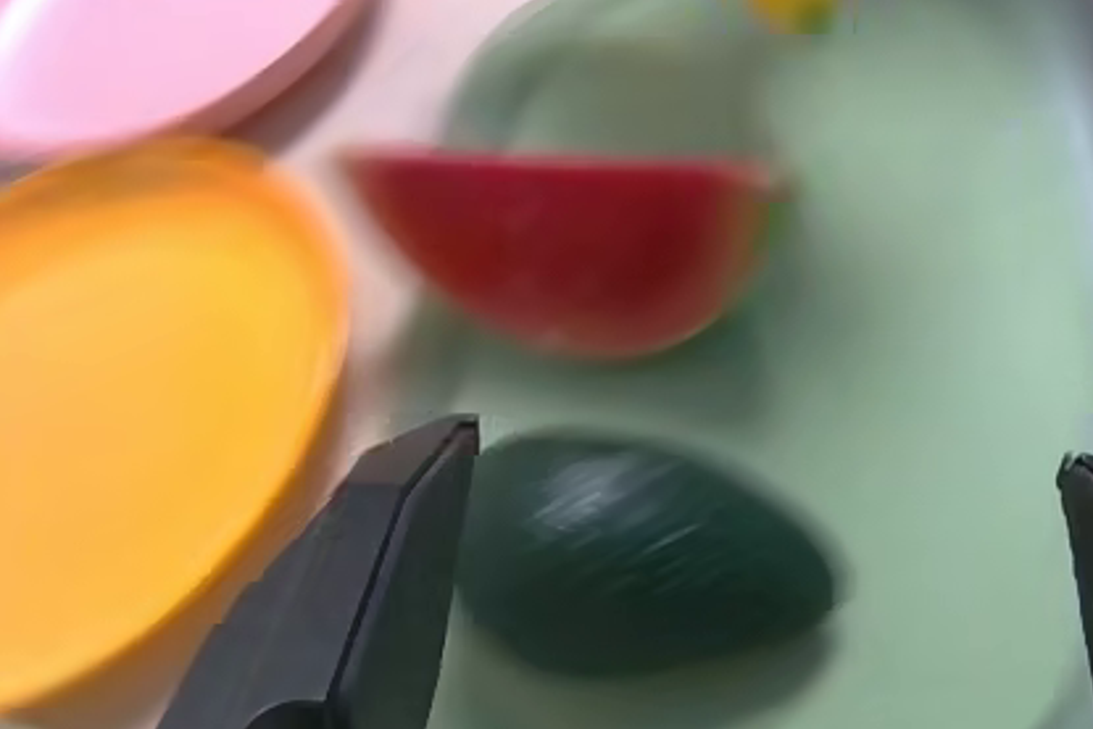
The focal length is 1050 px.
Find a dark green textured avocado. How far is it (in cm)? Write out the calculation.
Pixel: (617, 556)
Endpoints: (635, 671), (663, 449)
Size in pixels = sqrt((663 - 635)**2 + (671 - 449)**2) = 224 px
Real size ~ 4.9 cm
Distance from the camera = focal length * real size / size in pixels = 1050 * 4.9 / 224 = 23.0 cm
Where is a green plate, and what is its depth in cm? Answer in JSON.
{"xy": [944, 327], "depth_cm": 30.6}
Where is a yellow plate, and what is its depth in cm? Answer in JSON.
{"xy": [90, 375], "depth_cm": 35.1}
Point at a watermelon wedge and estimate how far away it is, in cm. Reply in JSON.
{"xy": [588, 256], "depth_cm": 24.9}
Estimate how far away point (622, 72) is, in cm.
39.2
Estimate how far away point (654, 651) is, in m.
0.223
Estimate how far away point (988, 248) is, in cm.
31.7
